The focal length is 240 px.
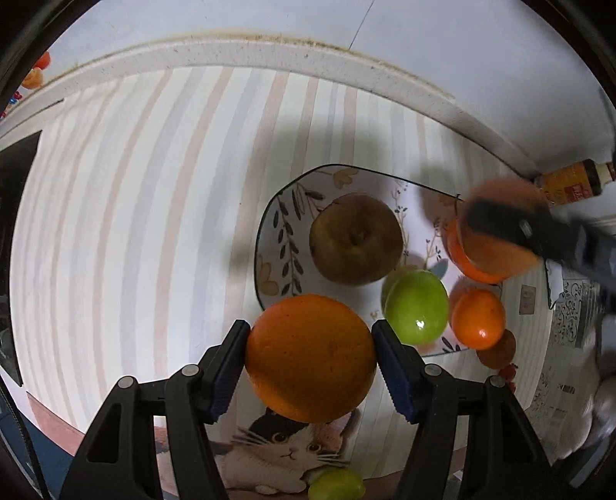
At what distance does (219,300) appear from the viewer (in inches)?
7.17

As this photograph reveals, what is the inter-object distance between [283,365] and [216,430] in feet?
0.552

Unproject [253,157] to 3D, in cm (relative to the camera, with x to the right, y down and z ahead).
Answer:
(-5.1, -9.4, 19.5)

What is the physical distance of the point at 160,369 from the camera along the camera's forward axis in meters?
0.166

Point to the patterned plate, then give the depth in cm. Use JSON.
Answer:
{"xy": [277, 215], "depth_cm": 17.3}

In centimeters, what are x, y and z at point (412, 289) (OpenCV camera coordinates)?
(7.6, 2.1, 16.3)

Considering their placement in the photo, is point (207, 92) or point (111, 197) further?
point (207, 92)

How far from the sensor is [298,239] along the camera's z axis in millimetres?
188

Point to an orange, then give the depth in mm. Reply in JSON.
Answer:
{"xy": [310, 358], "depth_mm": 86}

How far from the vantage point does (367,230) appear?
141mm

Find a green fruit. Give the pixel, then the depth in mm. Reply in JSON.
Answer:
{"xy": [416, 306], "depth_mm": 156}

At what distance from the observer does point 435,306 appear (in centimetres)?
15.7

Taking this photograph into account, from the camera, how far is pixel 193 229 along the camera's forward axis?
0.181 m

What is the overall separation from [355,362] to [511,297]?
33.4 cm

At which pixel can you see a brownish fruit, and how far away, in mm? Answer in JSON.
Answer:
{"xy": [356, 244], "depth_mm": 141}

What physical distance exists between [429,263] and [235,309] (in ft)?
0.618

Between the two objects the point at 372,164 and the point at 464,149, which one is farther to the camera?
the point at 464,149

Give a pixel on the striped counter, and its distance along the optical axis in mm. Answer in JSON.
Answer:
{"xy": [127, 215], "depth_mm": 167}

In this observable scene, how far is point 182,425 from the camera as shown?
45mm

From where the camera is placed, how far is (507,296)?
0.255 meters

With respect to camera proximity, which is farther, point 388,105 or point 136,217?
point 388,105
